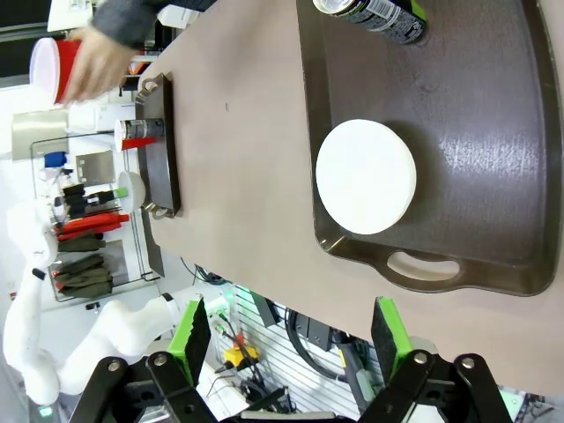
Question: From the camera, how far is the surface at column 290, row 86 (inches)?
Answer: 17.0

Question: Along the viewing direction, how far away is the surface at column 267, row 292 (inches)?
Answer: 22.7

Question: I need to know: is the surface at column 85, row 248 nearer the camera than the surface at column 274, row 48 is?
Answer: No

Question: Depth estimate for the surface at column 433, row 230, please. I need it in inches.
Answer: 12.2

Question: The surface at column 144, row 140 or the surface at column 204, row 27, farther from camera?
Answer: surface at column 144, row 140

